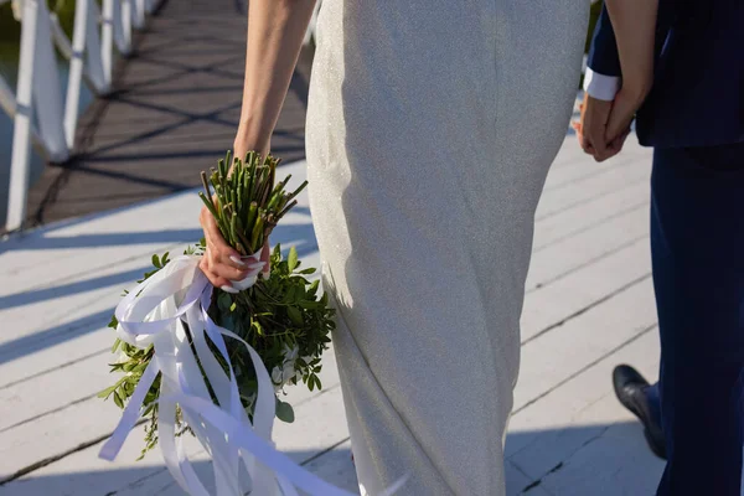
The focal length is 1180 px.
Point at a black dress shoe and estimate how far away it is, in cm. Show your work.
Pixel: (639, 404)
Endpoints: (619, 365), (665, 459)
Span in pixels = √((665 − 619)² + (459 − 365)²) = 105 px
Physical span ≈ 25.0 cm
Depth = focal length × physical span / span in pixels = 1180 × 25.0 / 105 = 281.0 cm
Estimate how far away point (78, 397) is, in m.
2.826
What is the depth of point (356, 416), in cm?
213.4
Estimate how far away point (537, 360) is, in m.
3.034
